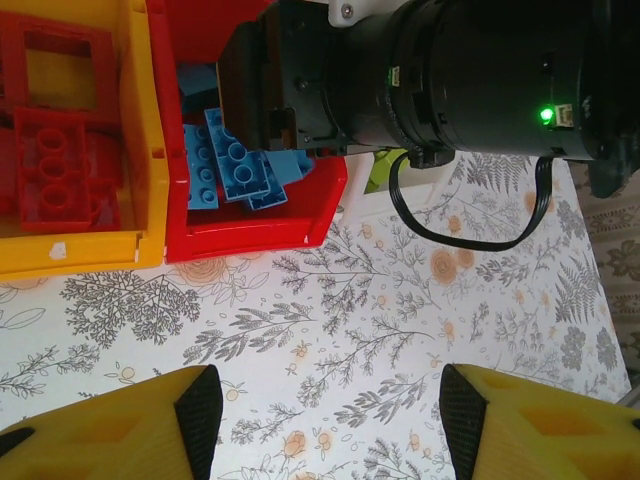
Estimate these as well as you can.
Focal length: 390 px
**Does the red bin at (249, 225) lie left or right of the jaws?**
left

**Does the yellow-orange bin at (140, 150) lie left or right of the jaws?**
left

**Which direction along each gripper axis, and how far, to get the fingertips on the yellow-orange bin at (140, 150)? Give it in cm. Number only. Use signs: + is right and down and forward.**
[-10.7, -2.2, 15.2]

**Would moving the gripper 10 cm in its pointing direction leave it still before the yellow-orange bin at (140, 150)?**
yes

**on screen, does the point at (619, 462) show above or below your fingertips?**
below

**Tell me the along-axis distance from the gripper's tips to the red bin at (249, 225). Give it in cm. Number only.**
17.5

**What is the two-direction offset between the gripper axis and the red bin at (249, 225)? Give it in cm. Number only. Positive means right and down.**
[-5.3, 3.5]

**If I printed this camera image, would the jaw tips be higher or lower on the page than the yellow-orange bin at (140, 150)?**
lower

